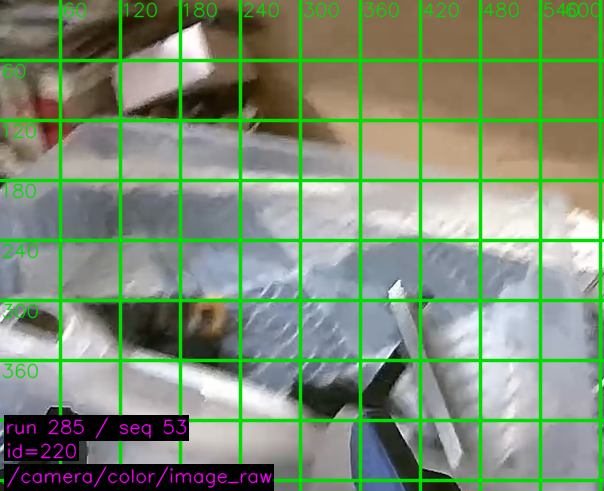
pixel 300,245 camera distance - 32.9 centimeters
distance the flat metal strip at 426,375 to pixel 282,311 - 8.3 centimeters
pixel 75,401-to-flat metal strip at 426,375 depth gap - 4.8 centimeters
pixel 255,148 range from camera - 28.0 centimeters
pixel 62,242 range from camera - 30.2 centimeters
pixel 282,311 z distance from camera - 28.5 centimeters
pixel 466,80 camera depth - 35.0 centimeters
